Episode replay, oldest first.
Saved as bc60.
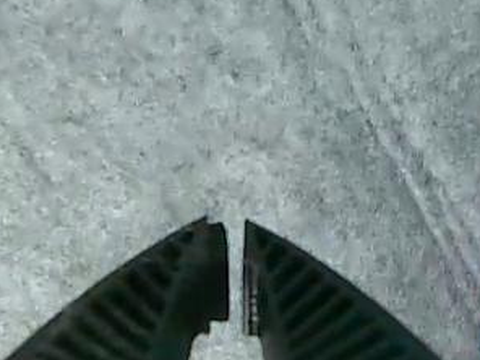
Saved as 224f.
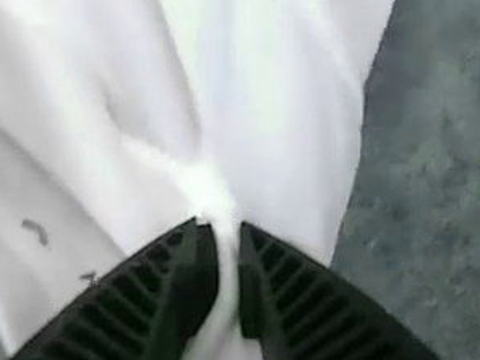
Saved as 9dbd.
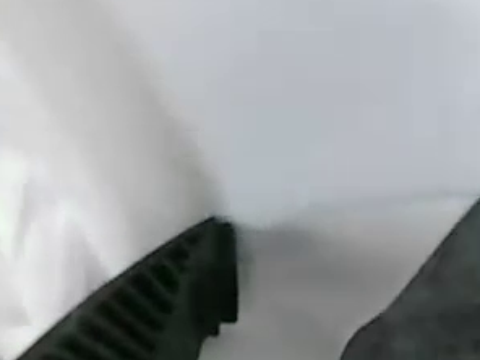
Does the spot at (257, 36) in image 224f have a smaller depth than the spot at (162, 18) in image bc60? yes
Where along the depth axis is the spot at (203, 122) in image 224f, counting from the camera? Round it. roughly 14 centimeters
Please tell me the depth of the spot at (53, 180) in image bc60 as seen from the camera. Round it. roughly 22 centimeters
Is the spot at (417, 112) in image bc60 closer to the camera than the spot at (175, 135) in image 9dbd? no
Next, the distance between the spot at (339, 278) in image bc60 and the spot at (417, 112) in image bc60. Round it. roughly 9 centimeters
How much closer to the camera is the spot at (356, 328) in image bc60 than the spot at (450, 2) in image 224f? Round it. 4 centimeters
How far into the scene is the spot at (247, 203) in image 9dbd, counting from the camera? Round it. roughly 12 centimeters
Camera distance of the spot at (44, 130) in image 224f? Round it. roughly 14 centimeters
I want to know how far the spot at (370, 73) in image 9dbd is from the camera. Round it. roughly 10 centimeters
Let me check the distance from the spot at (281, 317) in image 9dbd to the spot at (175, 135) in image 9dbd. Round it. roughly 4 centimeters
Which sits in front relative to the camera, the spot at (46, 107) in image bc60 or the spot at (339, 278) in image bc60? the spot at (339, 278) in image bc60
